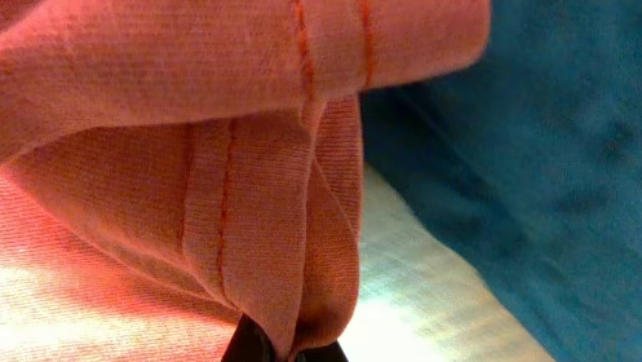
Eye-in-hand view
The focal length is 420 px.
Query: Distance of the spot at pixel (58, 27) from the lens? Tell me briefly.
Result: I'd say 6.0 centimetres.
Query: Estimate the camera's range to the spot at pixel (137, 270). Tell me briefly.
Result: Close to 9.1 centimetres.
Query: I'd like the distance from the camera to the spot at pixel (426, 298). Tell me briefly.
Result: That's 10.3 centimetres.
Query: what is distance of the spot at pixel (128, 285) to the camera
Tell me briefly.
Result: That's 9.4 centimetres.
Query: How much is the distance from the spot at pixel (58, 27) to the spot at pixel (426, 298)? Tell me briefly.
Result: roughly 9.3 centimetres
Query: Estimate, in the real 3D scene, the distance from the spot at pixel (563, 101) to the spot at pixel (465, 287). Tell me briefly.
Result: Around 4.6 centimetres.
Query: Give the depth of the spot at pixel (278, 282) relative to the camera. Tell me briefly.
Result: It's about 8.4 centimetres away.
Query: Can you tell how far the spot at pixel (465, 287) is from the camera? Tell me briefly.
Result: Estimated at 10.3 centimetres.
